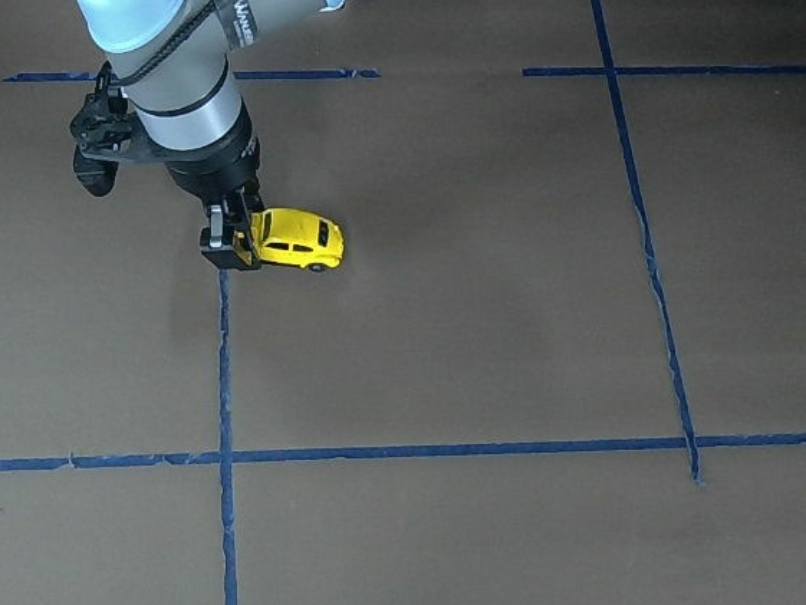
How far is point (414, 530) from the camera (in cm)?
81.5
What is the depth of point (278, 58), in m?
1.008
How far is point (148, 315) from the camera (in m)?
0.882
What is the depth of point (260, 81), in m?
0.997
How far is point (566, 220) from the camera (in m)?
0.945
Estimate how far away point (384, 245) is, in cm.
92.3
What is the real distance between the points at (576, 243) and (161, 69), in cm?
46.1
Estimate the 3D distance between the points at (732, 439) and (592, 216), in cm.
24.3
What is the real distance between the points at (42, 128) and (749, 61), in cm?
72.5
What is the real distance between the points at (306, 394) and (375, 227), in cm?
18.1
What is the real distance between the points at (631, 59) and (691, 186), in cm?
15.5
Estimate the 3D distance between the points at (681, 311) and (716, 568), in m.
0.236
